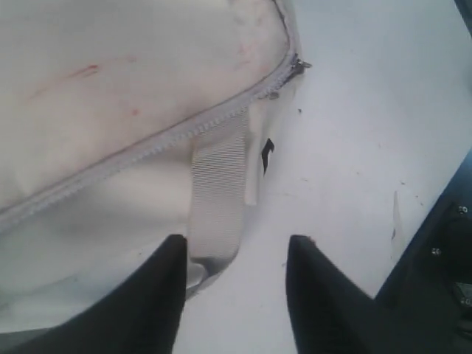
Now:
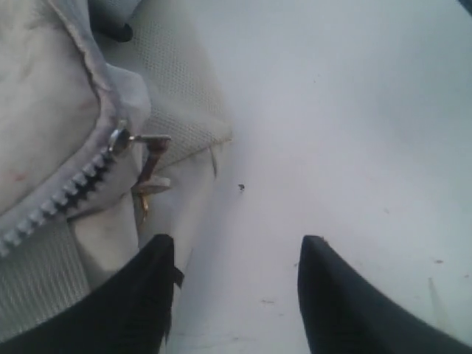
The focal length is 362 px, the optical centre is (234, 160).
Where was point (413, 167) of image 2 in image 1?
[401, 121]
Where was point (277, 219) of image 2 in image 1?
[316, 135]
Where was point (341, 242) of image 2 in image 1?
[350, 157]
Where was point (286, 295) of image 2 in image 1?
[316, 180]
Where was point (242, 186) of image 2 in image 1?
[300, 110]
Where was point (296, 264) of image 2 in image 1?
[324, 164]
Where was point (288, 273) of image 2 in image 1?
[319, 168]
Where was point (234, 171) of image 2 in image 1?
[295, 99]
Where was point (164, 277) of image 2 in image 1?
on the gripper
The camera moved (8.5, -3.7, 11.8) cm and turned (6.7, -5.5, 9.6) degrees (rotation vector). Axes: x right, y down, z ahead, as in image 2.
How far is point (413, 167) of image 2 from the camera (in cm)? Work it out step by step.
Match in image 1: (401, 121)
Lens distortion: small
With the camera's turn undone = (401, 121) rotated by (-6.7, 5.5, -9.6) degrees = (437, 131)
Disparity in y = 131 - 167 = -36 px
Pixels from centre = 131 - 160 = -29 px
Depth = (focal length * move down - pixels from centre * move ahead) / disparity = (362 * (-3.7) - (-29) * 11.8) / (-36) = (-1339.4 - (-342.2)) / (-36) = -997.2 / (-36) = 27.7 cm
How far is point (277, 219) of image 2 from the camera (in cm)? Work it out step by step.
Match in image 1: (316, 135)
Lens distortion: small
With the camera's turn undone = (316, 135) rotated by (-6.7, 5.5, -9.6) degrees = (351, 161)
Disparity in x = 351 - 277 = 74 px
Pixels from centre = 351 - 234 = 117 px
Depth = (focal length * move right - pixels from centre * move ahead) / disparity = (362 * 8.5 - 117 * 11.8) / 74 = (3077 - 1380.6) / 74 = 1696.4 / 74 = 22.9 cm
